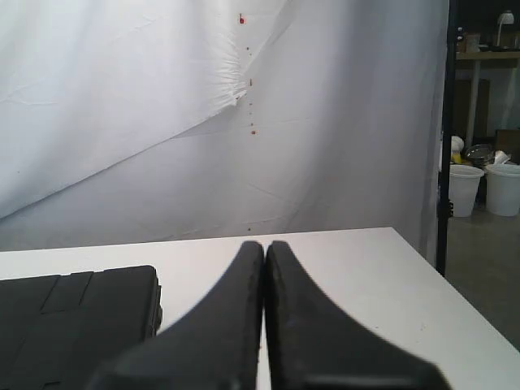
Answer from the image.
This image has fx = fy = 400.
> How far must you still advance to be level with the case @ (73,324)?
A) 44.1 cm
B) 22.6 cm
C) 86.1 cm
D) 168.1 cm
B
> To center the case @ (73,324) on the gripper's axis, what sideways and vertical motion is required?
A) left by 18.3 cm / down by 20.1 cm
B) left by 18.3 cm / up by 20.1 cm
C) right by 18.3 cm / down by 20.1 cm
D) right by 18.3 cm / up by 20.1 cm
A
